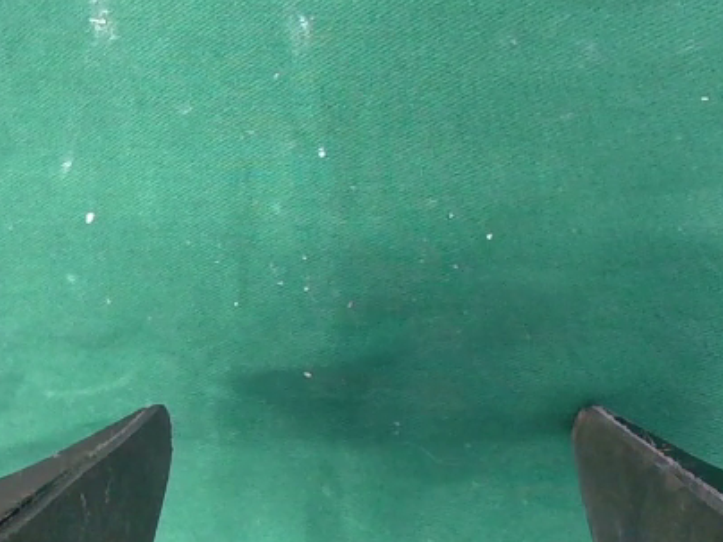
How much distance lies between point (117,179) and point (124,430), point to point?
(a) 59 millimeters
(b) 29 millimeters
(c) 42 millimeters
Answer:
a
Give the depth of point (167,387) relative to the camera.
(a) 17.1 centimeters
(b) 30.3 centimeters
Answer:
a
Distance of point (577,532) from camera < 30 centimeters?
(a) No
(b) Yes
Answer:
b
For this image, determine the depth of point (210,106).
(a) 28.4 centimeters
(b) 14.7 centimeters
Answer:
b
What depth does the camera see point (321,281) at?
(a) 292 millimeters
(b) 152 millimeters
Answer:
b
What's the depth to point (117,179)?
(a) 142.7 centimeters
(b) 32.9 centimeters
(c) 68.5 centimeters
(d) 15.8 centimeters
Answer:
d
